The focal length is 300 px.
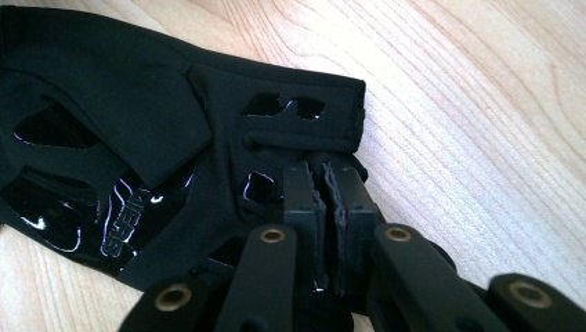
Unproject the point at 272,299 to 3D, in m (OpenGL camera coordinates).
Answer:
(-0.003, -0.023, -0.052)

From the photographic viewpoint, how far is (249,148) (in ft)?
0.338

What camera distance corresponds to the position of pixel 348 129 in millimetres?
100

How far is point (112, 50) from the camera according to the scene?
0.403ft

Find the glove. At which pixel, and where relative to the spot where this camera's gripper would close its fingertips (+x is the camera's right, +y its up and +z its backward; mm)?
(140, 139), offset (-59, 15, 13)

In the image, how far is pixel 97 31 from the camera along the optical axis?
128 mm

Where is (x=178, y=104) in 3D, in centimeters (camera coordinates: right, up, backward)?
(-4.1, 2.2, -10.7)

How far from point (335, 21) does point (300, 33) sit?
0.65 inches

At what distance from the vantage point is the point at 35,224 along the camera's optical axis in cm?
9.9

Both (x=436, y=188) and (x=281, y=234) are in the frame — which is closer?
(x=281, y=234)

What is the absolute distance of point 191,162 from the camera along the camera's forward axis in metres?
0.101

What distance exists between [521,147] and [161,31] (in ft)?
0.537

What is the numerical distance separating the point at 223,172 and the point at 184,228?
0.022 meters

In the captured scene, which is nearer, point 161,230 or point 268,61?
point 161,230

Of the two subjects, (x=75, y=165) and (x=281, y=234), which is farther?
(x=75, y=165)

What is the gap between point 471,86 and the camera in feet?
0.398

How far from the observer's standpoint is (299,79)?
10.5 centimetres
